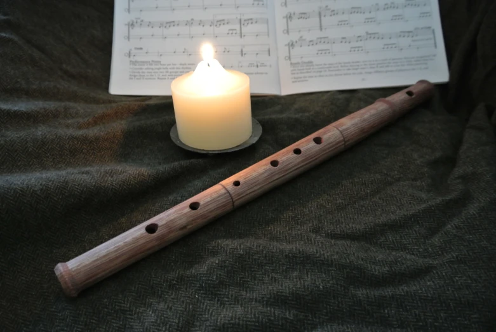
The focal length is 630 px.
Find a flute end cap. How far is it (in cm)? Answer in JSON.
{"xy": [66, 279], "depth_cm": 46.5}
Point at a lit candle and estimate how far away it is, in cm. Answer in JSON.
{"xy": [213, 105], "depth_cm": 56.1}
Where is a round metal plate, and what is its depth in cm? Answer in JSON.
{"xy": [213, 152], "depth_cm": 57.9}
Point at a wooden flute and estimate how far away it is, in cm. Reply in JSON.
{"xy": [235, 192], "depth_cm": 52.6}
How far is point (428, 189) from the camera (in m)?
0.54
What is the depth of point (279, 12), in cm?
72.1
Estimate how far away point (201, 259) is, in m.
0.49
